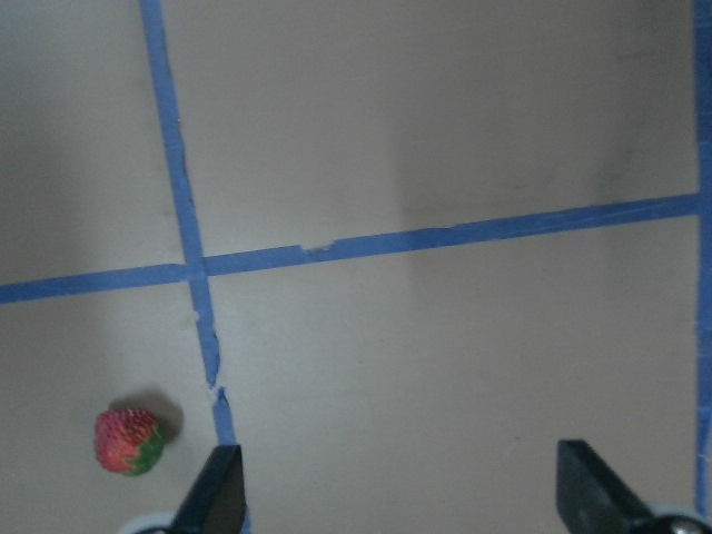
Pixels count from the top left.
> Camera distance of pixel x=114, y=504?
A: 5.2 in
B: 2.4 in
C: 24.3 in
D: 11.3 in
D: 11.3 in
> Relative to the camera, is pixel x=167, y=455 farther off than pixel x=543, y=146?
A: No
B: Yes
B: Yes
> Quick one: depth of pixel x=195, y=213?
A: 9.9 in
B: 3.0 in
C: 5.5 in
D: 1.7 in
A: 9.9 in
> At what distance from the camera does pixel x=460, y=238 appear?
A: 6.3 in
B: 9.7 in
B: 9.7 in
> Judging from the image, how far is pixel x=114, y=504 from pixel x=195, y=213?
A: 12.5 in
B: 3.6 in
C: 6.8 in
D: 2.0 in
C: 6.8 in
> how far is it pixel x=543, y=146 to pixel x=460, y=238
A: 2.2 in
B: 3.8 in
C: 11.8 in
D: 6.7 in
A: 2.2 in
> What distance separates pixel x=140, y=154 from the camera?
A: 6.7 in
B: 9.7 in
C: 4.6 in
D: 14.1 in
B: 9.7 in
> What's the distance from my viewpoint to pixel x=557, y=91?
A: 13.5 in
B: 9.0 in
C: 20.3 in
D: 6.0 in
B: 9.0 in
